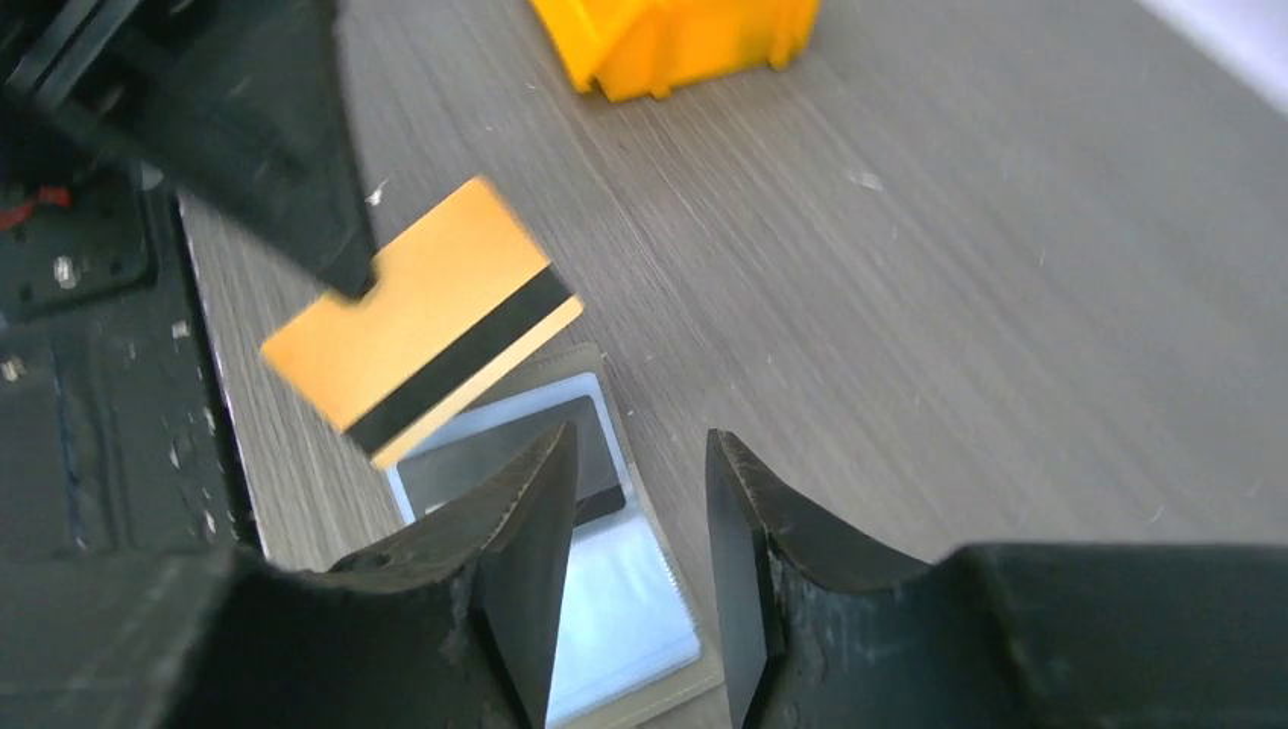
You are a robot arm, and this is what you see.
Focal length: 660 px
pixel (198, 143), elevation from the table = 16.5 centimetres
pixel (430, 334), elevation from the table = 11.6 centimetres
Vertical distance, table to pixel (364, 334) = 11.8 centimetres
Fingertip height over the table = 15.6 centimetres
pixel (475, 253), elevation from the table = 13.0 centimetres
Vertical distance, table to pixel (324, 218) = 14.7 centimetres
